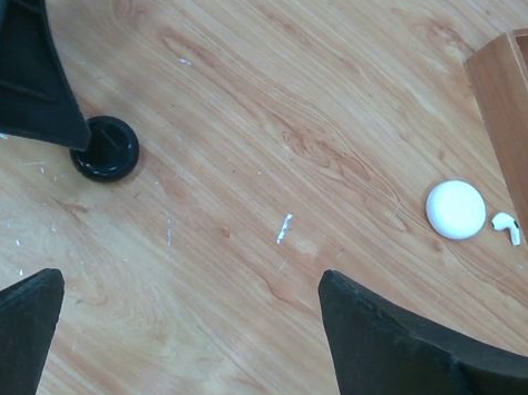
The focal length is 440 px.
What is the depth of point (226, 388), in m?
0.307
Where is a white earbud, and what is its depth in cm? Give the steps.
Pixel: (502, 221)
Opposite edges: (495, 216), (521, 237)
Size in the image = √((521 − 495)² + (237 − 216)²) = 33 px
Actual size ≈ 2.9 cm
Depth = focal length × actual size / size in the image = 440 × 2.9 / 33 = 38.7 cm
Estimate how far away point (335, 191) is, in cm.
35.4
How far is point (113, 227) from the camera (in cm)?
31.4
